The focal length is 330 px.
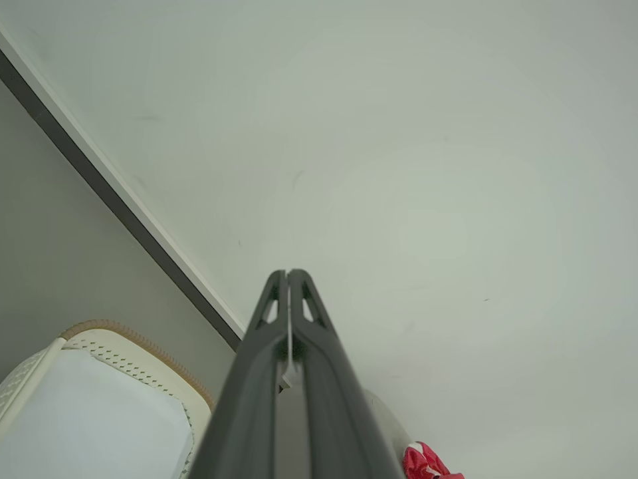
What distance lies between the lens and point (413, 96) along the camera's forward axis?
0.513 meters

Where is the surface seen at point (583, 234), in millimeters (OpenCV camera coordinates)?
(471, -8, 621)

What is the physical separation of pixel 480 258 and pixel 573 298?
0.224 metres

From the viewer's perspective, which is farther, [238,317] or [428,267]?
[238,317]

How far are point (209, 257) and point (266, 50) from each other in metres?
0.409

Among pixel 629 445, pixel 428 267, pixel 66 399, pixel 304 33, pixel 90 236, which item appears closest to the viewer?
pixel 66 399

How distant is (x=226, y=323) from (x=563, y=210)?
2.347ft

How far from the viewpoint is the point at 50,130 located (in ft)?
1.769

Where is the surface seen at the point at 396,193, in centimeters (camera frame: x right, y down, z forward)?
(13.5, -8.0, 59.5)

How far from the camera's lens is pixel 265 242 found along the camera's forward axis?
0.659 meters

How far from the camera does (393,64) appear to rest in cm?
49.2

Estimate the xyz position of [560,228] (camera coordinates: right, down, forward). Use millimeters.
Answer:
(429, -19, 618)

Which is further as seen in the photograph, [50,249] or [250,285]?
[250,285]

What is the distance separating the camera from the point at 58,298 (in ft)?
1.527

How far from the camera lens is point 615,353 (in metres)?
0.762

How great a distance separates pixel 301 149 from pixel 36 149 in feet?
1.552

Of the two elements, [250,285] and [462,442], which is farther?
[462,442]

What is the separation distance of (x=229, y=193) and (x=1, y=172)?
36.6 cm

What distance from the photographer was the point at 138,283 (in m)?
0.625

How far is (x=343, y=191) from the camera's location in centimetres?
59.6

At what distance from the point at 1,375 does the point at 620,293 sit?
105.9 cm

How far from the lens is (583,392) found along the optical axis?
2.751 ft

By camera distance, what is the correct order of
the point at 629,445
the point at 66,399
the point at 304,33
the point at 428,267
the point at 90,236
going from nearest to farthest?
the point at 66,399 → the point at 304,33 → the point at 90,236 → the point at 428,267 → the point at 629,445
